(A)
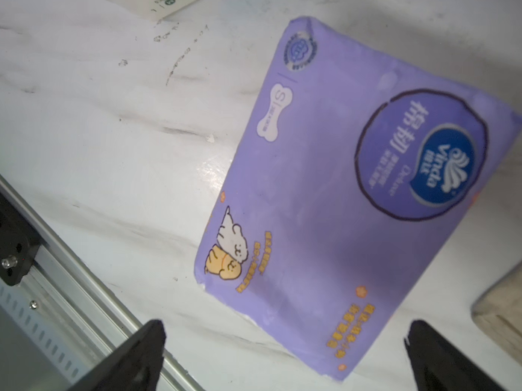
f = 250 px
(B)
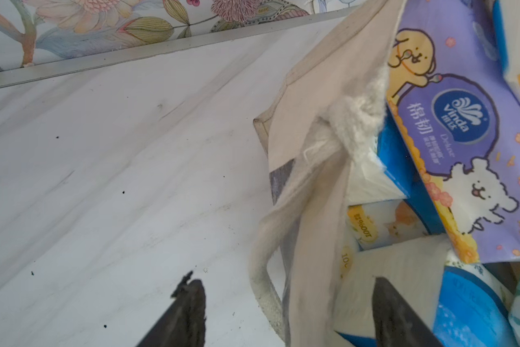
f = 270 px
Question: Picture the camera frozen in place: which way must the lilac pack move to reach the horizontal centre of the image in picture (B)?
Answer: Left

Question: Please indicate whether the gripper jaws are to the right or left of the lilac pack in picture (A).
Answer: Left

